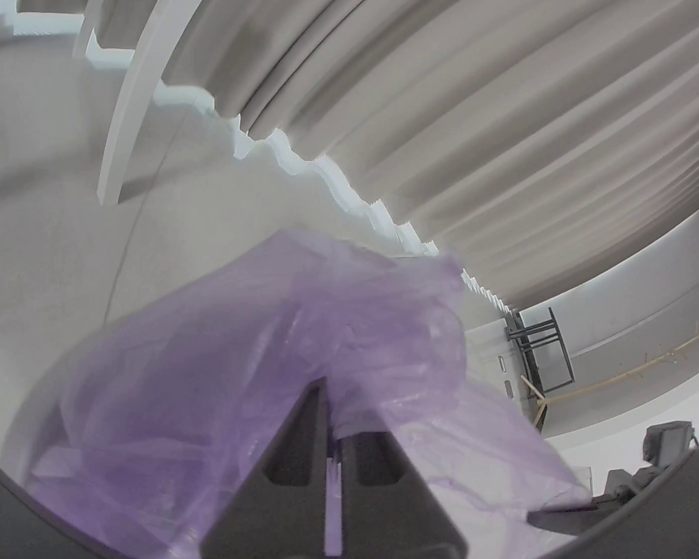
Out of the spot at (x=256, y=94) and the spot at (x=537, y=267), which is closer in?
the spot at (x=256, y=94)
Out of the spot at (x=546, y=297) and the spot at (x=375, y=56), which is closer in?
the spot at (x=375, y=56)
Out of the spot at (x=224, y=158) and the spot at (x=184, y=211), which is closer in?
the spot at (x=184, y=211)
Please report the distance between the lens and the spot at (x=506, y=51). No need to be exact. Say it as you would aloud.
forty-three centimetres
